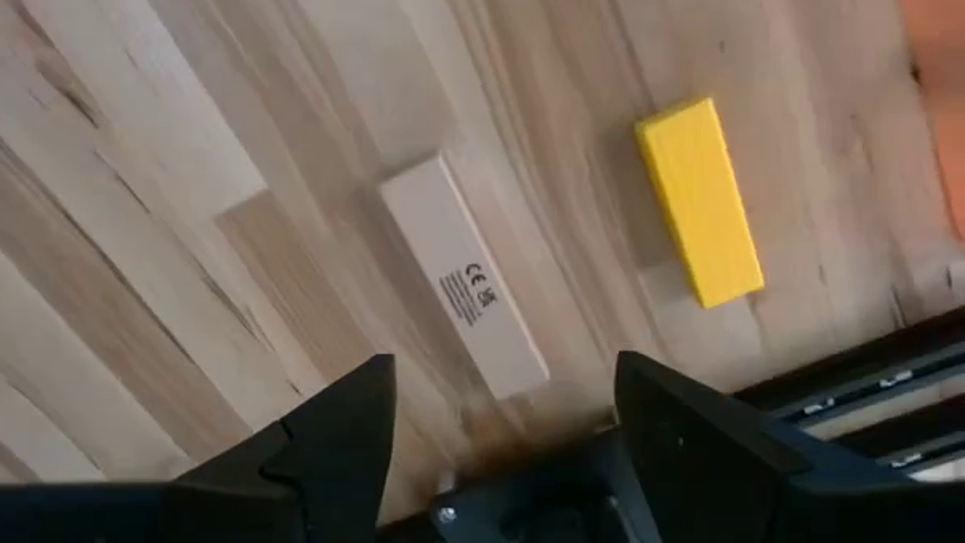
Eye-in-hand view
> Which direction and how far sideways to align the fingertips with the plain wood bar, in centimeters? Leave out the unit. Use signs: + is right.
-1.0
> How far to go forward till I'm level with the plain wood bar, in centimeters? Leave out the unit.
13.9
